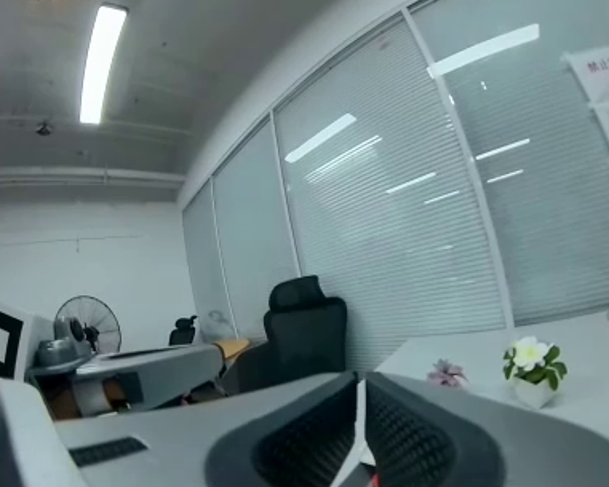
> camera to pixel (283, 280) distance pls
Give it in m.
1.61
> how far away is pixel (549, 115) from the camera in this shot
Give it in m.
0.53
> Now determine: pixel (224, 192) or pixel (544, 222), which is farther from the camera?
pixel (224, 192)
